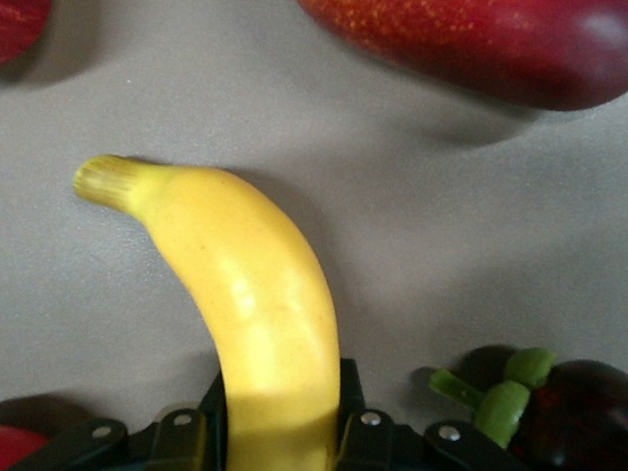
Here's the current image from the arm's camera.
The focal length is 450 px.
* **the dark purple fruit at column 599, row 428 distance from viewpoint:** 12 cm
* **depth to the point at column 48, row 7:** 14 cm
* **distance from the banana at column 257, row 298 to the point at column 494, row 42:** 9 cm
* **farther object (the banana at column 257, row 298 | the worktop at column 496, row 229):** The worktop
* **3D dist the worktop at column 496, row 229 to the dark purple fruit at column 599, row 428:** 7 cm
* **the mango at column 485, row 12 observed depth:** 10 cm
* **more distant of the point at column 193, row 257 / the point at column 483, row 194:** The point at column 483, row 194
